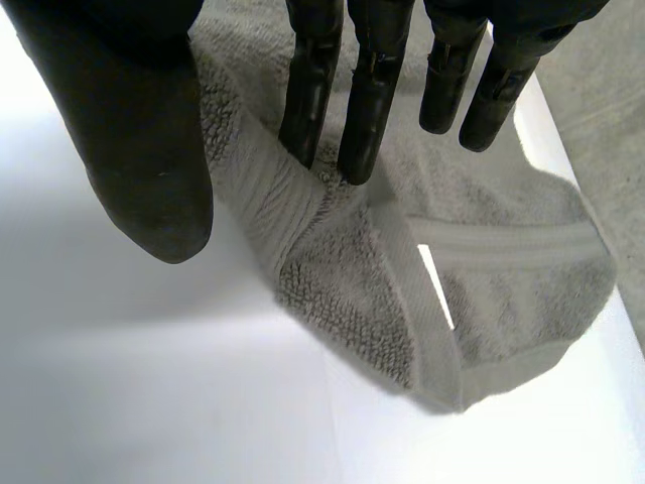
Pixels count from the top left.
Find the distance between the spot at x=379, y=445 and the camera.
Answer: 165 millimetres
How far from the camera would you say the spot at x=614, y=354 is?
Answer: 419 millimetres
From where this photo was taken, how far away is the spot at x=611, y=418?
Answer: 346 millimetres
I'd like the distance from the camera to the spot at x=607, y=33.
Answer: 562 millimetres
